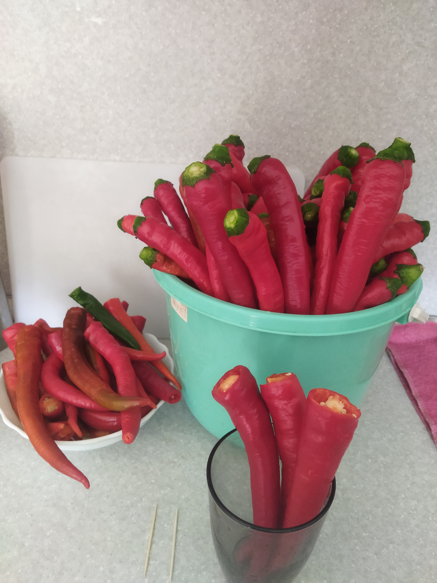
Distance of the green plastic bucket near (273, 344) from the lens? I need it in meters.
0.340 meters.
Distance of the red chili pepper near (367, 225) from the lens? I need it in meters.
0.316 meters.
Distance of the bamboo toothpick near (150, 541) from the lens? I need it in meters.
0.357 meters.
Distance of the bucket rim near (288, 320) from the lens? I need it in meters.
0.320 meters.
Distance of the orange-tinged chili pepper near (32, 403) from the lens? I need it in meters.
0.409 meters.
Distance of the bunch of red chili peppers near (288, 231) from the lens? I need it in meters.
0.335 meters.
